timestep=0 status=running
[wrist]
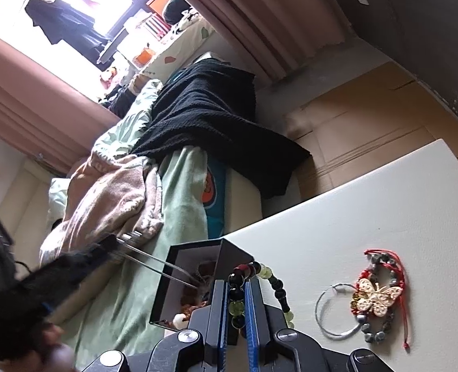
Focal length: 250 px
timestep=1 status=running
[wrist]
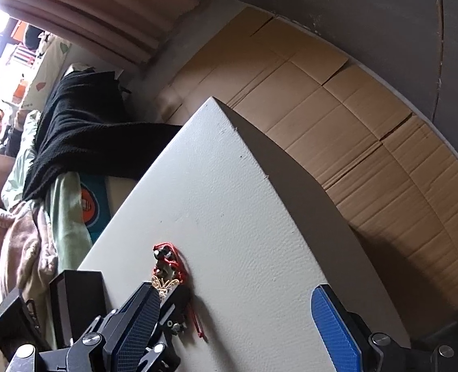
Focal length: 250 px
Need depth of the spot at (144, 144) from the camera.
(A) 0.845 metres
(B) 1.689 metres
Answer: A
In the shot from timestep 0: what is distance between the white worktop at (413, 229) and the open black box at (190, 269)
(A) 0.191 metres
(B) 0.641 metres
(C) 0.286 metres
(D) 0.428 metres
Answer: C
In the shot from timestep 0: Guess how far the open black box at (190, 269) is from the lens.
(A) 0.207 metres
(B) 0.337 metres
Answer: B
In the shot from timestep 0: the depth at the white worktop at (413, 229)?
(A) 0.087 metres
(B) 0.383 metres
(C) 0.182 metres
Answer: C
